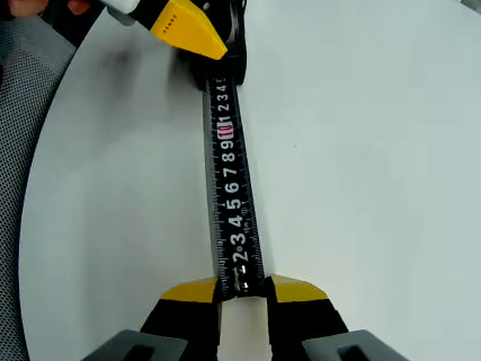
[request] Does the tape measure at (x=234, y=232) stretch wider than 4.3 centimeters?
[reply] No
